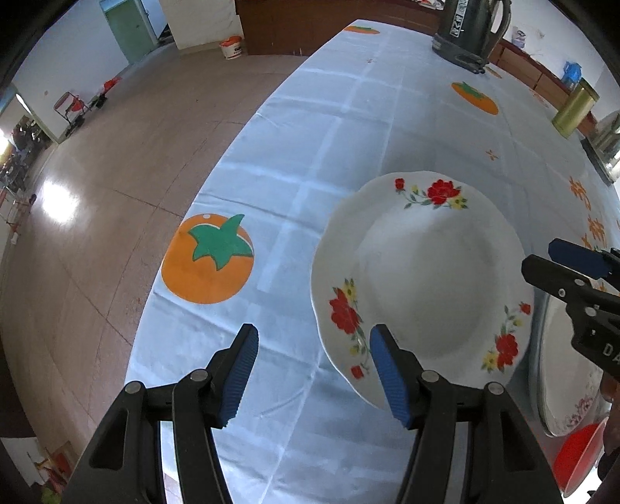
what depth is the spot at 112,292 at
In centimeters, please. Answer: The camera is 104.2 centimeters from the spot at 112,292.
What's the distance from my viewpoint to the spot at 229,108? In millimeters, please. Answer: Maybe 1420 millimeters.
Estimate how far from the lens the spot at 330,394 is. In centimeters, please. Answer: Looks like 14.8 centimeters.
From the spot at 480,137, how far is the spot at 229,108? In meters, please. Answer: Around 1.789 meters, point to point.
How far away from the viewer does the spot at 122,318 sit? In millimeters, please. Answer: 996 millimeters.
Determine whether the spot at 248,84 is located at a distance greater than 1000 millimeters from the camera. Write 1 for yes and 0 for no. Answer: 1
